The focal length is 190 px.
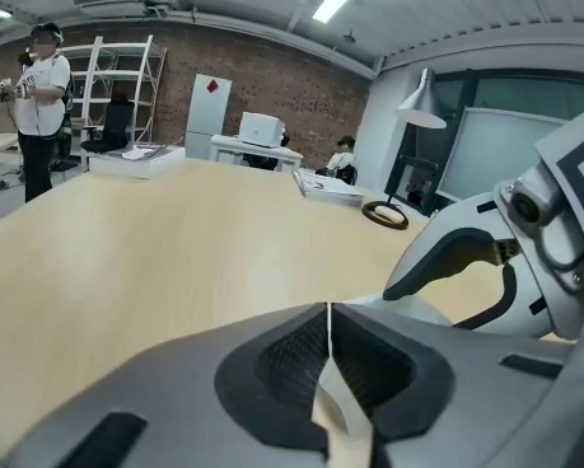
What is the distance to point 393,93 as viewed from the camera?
8.121ft

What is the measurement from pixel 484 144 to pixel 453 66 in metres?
1.310

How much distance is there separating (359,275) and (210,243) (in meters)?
0.222

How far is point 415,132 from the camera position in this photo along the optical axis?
2.499 meters

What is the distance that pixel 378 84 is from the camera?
112.38 inches

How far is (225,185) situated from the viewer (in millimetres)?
502

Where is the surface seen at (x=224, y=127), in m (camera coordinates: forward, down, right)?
(3.152, -1.881, -1.289)

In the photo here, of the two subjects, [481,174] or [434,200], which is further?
[434,200]

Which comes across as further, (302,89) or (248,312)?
(302,89)

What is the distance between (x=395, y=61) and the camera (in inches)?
87.83

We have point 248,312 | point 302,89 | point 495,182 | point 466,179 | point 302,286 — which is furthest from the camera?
point 302,89

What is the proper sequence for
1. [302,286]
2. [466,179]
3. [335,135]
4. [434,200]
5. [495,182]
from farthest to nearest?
[335,135] > [434,200] > [466,179] > [495,182] > [302,286]

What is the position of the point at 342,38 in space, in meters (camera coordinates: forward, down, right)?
(2.253, -3.399, 0.738)

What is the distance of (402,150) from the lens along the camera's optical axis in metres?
2.710

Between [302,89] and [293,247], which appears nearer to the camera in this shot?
[293,247]

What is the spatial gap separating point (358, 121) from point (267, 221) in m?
4.164

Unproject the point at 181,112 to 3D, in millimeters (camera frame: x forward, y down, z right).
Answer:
(2857, -2058, -2054)

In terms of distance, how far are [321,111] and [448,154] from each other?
250.1 cm

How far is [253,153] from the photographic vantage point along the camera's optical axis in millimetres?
1549

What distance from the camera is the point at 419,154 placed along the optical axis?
2.483m

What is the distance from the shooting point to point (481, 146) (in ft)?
4.835

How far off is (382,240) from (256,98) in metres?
3.657

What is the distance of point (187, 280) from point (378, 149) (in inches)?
138.96
